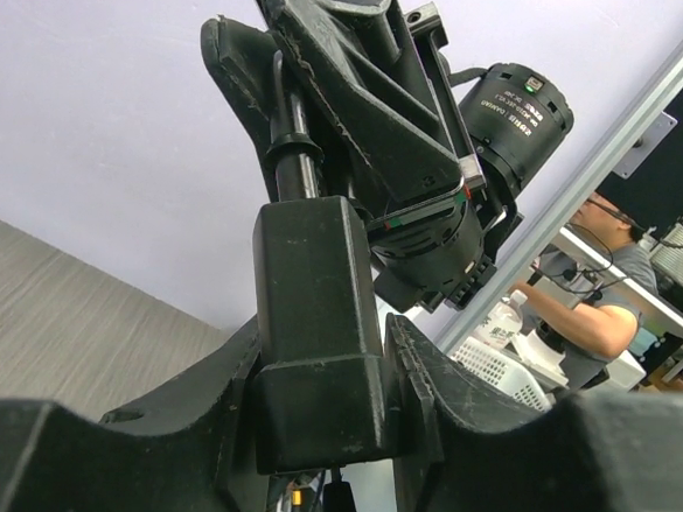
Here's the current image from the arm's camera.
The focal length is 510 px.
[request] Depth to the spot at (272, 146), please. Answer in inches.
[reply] 4.7 in
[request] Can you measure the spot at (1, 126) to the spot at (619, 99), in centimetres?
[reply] 84.5 cm
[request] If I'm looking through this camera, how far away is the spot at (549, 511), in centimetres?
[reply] 4.1 cm
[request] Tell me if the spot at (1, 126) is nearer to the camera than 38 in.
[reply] Yes
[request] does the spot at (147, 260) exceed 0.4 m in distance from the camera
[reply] Yes
